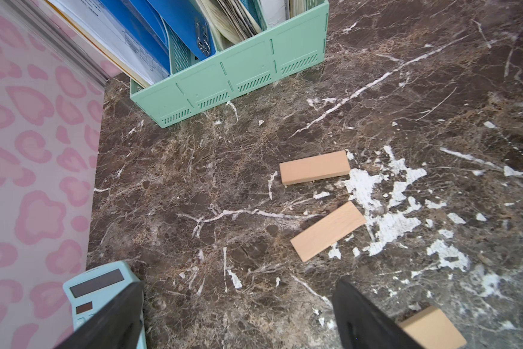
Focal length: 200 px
wrist-cam gripper alignment to the green file organizer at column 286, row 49 (m)	0.077 right and 0.117 up
the block at column 344, row 219 lateral position vs fingertips (m)	0.131 right
the block at column 344, row 219 forward distance from tips along the approach axis (m)	0.137
the green file organizer depth value (m)	0.312
